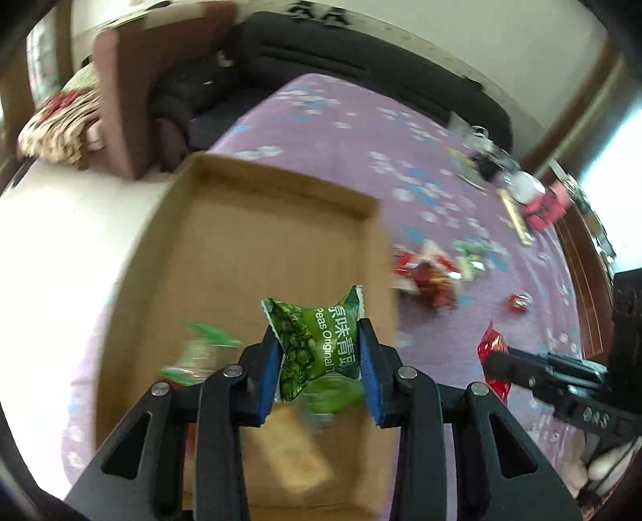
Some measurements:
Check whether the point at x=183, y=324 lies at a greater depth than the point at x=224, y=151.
No
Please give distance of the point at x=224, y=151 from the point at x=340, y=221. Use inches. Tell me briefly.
Approximately 6.6 in.
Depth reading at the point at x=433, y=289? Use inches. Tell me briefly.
9.0 in or so.
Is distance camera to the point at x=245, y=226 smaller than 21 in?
Yes
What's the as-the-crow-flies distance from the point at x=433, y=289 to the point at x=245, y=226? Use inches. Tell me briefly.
It's about 7.7 in.
